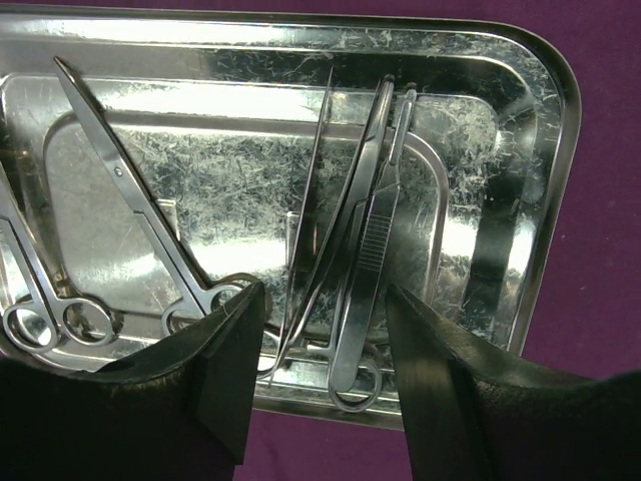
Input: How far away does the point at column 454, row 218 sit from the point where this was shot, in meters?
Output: It's roughly 0.154 m from the lens.
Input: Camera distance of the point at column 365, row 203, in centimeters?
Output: Roughly 15.7 cm from the viewpoint.
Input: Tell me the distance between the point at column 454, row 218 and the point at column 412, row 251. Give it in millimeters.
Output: Around 21 mm, point to point.
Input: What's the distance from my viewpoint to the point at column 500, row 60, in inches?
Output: Estimated at 5.3 in.
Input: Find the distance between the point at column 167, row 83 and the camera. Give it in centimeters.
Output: Maybe 15.3 cm.
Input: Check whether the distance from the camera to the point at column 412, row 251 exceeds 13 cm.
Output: yep
